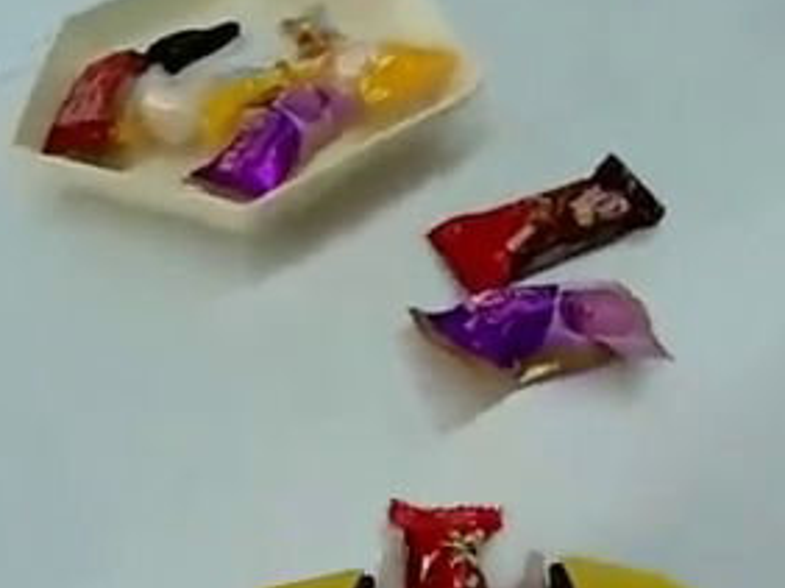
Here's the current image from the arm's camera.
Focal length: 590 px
Input: To get the purple packet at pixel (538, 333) to the horizontal middle of the wrist-camera image, which way does it need to be moved sideways?
A: left
B: right
Output: A
Input: Is the purple packet slimmer than 1.3 centimeters?
A: Yes
B: No
Output: B
